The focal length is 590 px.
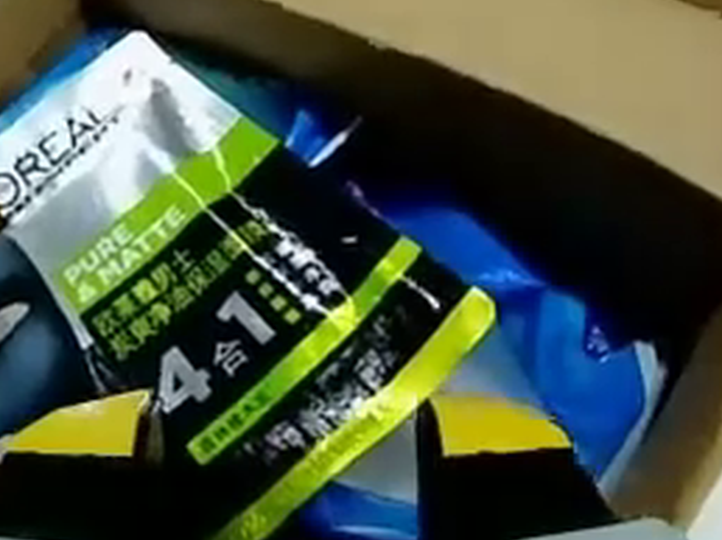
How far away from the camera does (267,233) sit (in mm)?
148

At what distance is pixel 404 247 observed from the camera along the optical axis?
0.140 metres

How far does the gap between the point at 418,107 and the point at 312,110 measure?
4.0 centimetres

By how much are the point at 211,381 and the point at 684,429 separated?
10.2cm

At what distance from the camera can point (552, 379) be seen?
0.434ft

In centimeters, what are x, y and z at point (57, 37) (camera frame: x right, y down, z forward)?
(-14.1, -10.4, 23.2)

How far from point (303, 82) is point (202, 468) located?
111 millimetres

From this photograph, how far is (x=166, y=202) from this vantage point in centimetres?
15.6

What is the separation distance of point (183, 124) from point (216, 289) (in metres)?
0.056

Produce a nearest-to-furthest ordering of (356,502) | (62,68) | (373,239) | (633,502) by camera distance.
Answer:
(633,502), (356,502), (373,239), (62,68)

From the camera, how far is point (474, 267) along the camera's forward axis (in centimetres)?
14.2

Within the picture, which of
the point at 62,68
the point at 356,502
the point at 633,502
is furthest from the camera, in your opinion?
the point at 62,68

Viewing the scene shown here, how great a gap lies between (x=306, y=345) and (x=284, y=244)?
27 millimetres

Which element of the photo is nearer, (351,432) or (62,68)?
(351,432)

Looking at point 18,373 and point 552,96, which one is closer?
point 552,96

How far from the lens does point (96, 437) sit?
92mm

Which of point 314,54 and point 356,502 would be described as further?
point 314,54

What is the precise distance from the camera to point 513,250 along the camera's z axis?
14.2 centimetres

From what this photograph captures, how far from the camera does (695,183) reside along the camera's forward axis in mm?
99

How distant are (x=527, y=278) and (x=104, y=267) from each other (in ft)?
0.359

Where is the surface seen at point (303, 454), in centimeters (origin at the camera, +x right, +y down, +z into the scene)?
(-1.1, 4.1, 12.4)

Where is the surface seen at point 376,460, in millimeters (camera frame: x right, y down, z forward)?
(4, 42, 125)

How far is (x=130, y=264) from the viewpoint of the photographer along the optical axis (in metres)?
0.150
